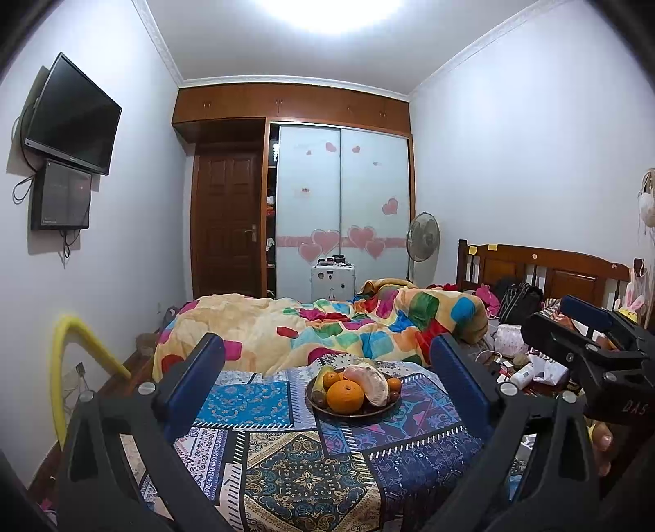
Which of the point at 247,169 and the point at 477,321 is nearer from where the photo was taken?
the point at 477,321

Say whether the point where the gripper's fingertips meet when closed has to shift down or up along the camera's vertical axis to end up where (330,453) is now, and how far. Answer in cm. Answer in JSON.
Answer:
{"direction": "down", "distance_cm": 25.6}

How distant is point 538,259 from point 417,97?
211.9 centimetres

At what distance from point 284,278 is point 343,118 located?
170.2 cm

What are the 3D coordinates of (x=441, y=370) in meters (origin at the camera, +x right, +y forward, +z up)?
(0.054, 0.105, -0.051)

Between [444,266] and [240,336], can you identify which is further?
[444,266]

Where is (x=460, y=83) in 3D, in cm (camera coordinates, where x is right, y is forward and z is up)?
(111.9, 149.9, 152.6)

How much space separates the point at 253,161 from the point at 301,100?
931 millimetres

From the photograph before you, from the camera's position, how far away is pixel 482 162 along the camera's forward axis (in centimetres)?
149.9

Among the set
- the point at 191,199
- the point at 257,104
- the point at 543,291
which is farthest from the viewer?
the point at 191,199

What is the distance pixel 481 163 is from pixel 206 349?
1998mm

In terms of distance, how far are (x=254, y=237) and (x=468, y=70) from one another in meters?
2.777

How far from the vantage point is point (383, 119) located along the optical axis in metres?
2.337

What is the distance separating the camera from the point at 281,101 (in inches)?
82.35

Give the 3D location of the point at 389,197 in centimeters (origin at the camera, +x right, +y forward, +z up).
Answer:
(62.2, 245.9, 67.8)

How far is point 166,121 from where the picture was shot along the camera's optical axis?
1.751m

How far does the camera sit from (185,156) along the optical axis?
2461 mm

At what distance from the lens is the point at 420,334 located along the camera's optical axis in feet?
2.877

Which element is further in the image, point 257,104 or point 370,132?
point 370,132

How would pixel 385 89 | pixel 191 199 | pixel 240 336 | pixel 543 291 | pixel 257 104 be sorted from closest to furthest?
1. pixel 240 336
2. pixel 543 291
3. pixel 257 104
4. pixel 385 89
5. pixel 191 199

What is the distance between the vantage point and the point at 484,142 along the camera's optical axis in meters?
1.426

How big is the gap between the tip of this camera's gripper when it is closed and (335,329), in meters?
0.858

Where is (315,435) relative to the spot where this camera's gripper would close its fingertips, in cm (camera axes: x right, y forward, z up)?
(-2.2, 22.2, -25.4)

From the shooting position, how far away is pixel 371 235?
96.74 inches

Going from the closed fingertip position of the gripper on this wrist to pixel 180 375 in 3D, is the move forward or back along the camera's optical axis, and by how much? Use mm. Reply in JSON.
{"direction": "back", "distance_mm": 52}

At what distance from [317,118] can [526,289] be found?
227.9 centimetres

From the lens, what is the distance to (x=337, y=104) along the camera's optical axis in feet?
7.256
